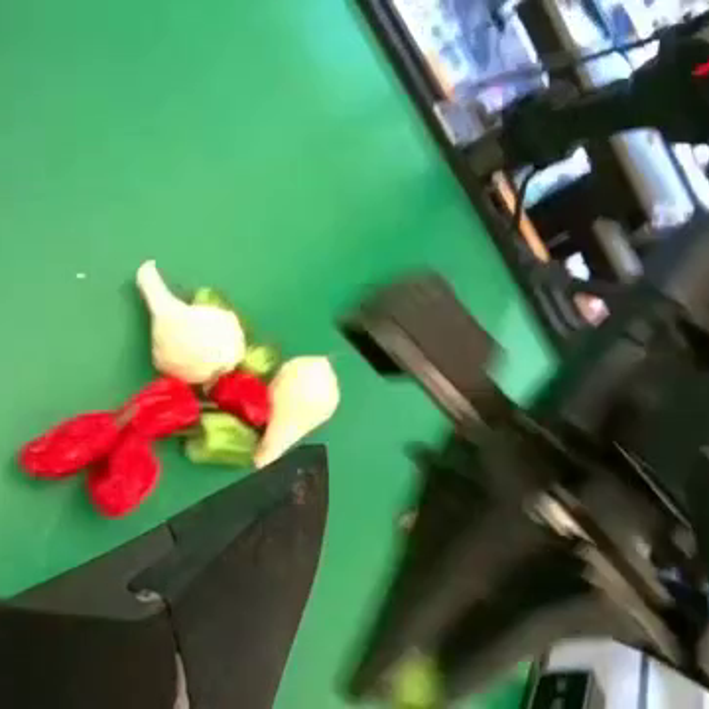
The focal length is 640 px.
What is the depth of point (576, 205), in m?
1.060
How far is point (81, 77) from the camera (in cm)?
35.6
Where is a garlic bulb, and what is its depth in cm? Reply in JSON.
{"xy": [197, 333], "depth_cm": 31.1}
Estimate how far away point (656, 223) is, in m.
1.063
